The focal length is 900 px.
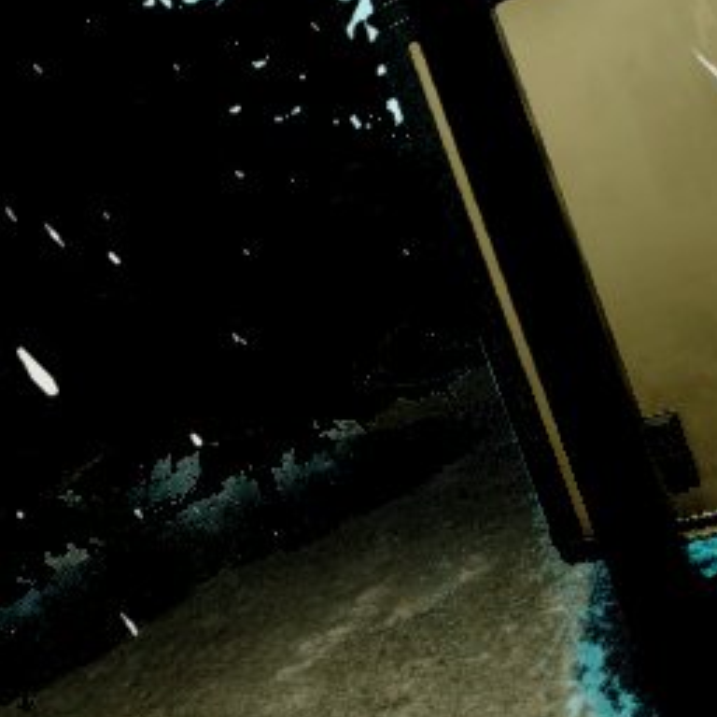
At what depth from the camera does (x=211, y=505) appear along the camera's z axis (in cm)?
1416

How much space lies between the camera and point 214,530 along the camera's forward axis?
1232 cm

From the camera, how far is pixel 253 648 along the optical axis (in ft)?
24.6

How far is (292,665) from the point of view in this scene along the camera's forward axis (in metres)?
6.89

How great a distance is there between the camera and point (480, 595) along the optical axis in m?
6.99

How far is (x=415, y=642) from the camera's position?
654 centimetres

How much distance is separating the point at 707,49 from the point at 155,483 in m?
16.7

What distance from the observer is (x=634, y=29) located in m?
3.52

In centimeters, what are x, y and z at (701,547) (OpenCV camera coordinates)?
(235, 128, 650)

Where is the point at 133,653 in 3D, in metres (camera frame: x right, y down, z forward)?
(-2.10, 2.68, 8.39)

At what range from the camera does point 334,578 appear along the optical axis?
8560mm

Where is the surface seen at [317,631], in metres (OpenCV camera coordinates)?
(-0.36, 2.15, 7.38)

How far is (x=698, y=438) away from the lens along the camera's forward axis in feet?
12.3

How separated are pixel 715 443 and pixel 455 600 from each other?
3.70 metres
